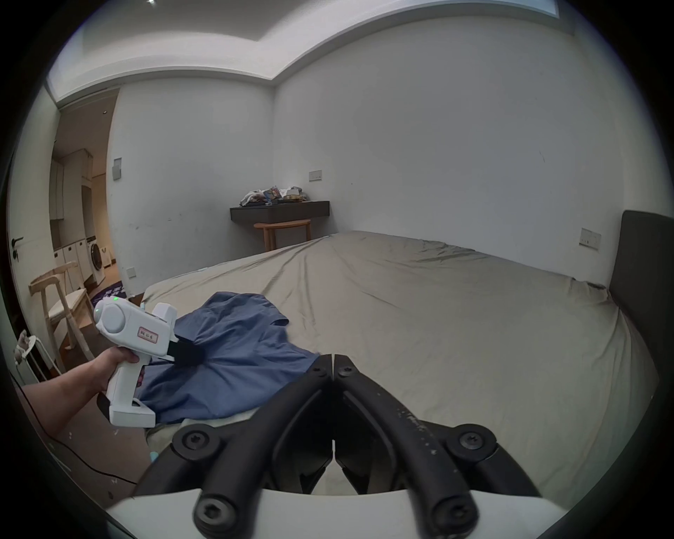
> Tell me the distance from the viewpoint to the surface at (249,255).
224.5 centimetres
> Tell me the distance from the viewpoint to the surface at (454,277).
68.9 centimetres
> Tell me the distance from the viewpoint to the surface at (413,265).
81.5 centimetres
> Tell me the distance from the viewpoint to the surface at (481,250).
100.6 centimetres
> Tell me the distance from the viewpoint to the surface at (266,287).
64.1 centimetres
> Tell me the distance from the viewpoint to the surface at (490,264).
82.1 centimetres
> Let me know the depth of the surface at (301,134).
172.9 centimetres
> Tell me how far it is between the surface at (454,277) and the surface at (266,287).
69.1 centimetres
